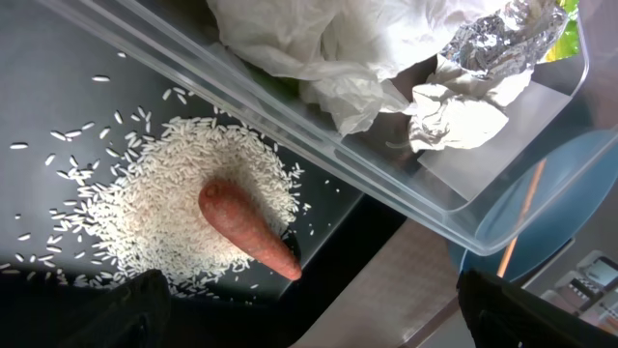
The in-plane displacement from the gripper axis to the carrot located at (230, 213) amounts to 5 cm to the left and 3 cm down.
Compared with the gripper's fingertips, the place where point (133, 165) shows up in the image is higher.
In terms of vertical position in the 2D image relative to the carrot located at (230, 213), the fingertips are further down.
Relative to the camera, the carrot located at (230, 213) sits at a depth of 18 cm.
